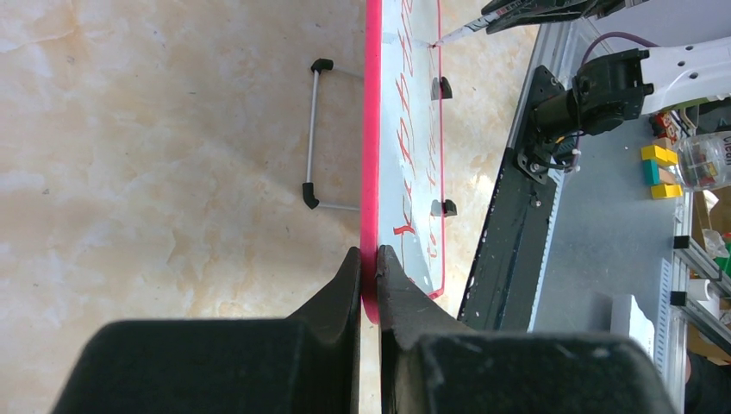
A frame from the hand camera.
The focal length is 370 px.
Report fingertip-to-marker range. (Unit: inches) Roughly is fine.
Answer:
11 inches.
